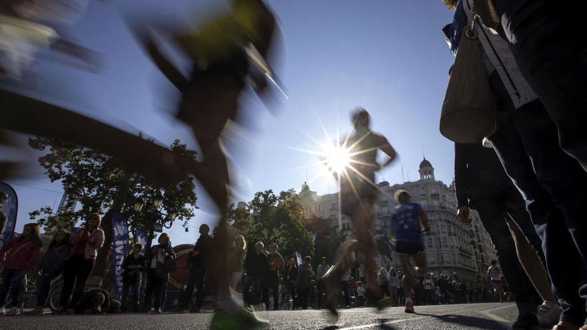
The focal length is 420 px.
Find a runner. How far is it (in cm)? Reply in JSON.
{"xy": [358, 206], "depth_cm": 381.3}
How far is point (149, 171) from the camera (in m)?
1.788
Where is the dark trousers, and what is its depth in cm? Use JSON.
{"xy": [506, 243], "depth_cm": 303.2}
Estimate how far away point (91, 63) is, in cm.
141.3
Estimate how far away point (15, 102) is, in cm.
134.1
